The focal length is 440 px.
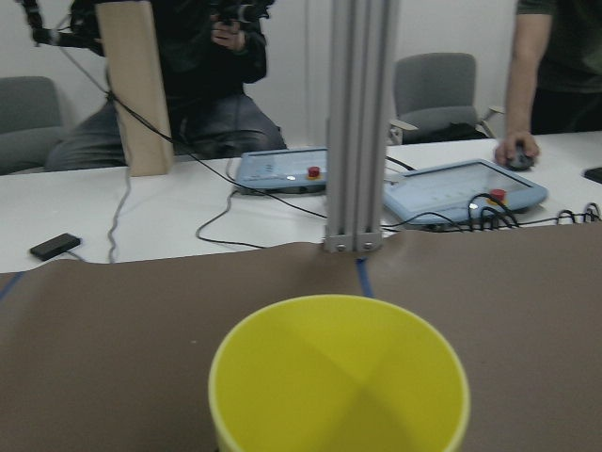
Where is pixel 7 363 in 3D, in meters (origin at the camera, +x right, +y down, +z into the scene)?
(-0.268, 0.123, 0.397)

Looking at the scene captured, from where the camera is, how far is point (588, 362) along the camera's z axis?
36.3 cm

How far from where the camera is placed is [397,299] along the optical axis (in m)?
0.449

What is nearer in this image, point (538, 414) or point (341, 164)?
point (538, 414)

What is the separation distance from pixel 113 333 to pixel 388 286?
0.284 metres

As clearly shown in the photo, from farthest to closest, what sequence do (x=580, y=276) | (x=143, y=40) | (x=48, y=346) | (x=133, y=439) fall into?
(x=143, y=40) → (x=580, y=276) → (x=48, y=346) → (x=133, y=439)

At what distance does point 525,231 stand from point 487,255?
8.9cm

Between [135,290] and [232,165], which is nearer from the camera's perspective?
[135,290]

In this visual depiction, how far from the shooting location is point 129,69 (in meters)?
0.905

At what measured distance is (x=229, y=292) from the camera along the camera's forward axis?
480 millimetres

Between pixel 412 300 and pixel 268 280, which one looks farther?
pixel 268 280

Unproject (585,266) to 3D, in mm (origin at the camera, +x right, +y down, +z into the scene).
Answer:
(318, 44, 487)

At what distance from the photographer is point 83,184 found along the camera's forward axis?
1097mm

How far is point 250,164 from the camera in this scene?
41.02 inches

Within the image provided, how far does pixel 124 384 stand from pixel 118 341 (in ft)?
0.198

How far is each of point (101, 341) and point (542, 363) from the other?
15.62 inches

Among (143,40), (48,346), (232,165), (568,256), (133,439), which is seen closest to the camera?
(133,439)

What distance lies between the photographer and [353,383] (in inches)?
5.89

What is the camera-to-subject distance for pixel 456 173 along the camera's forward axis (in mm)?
947

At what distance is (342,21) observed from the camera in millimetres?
410

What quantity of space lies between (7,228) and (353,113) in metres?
0.793

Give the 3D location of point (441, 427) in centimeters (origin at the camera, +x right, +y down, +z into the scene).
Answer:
(3.9, 5.5, 12.1)

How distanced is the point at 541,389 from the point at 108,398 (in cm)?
34.5
